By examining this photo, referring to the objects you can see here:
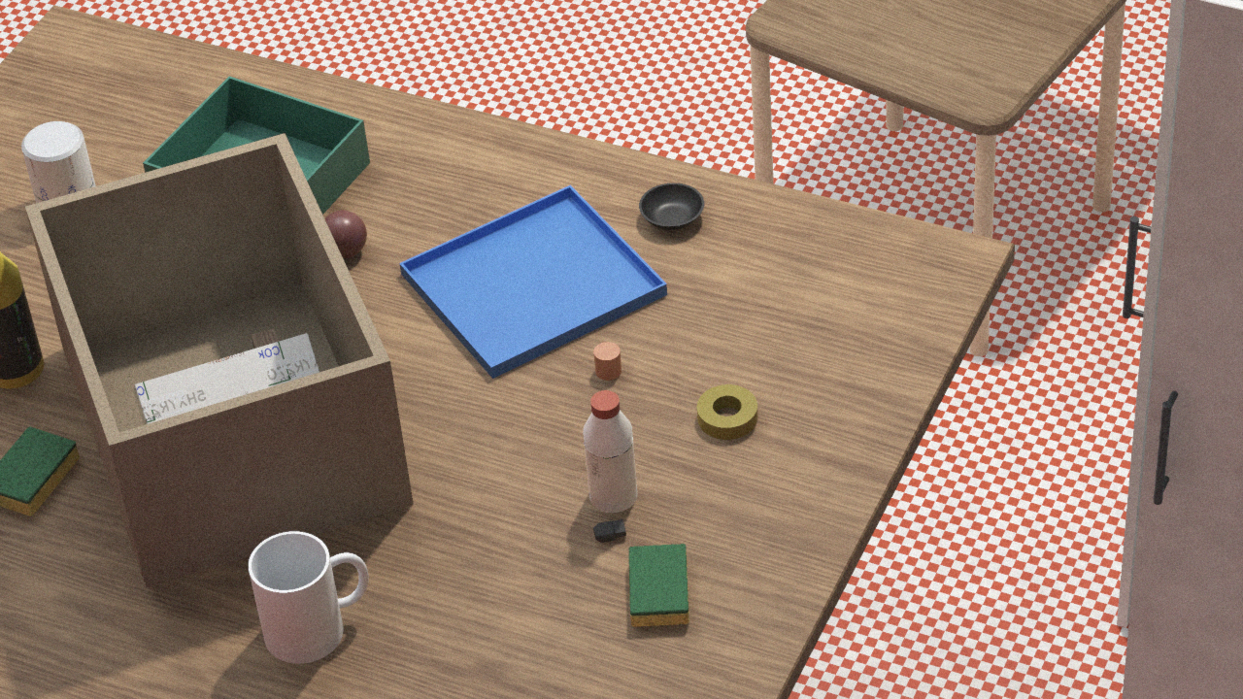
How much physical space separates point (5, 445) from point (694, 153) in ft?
5.736

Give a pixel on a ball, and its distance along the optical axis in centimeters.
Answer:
(347, 232), 347.8 centimeters

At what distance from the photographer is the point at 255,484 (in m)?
3.119

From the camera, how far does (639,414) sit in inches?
130.03

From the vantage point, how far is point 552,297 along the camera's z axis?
3.443 m

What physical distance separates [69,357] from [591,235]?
630 millimetres

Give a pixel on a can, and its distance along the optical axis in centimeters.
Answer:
(56, 160), 351.3 centimeters

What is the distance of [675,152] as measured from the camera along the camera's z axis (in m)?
4.822

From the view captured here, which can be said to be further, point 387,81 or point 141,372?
point 387,81

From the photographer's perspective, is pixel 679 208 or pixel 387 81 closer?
pixel 679 208

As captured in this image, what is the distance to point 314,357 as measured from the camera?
3.286m

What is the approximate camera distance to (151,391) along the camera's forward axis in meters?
3.248

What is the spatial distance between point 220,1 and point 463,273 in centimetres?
185.5

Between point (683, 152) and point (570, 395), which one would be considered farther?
point (683, 152)

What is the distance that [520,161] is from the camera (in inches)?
142.67

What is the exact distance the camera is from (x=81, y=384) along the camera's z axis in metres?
3.240

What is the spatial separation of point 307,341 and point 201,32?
76.89 inches

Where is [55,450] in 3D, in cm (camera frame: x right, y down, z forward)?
(-62.5, 11.2, 327.9)

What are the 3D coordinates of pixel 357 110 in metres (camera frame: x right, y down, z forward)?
(-0.330, -0.300, 3.713)
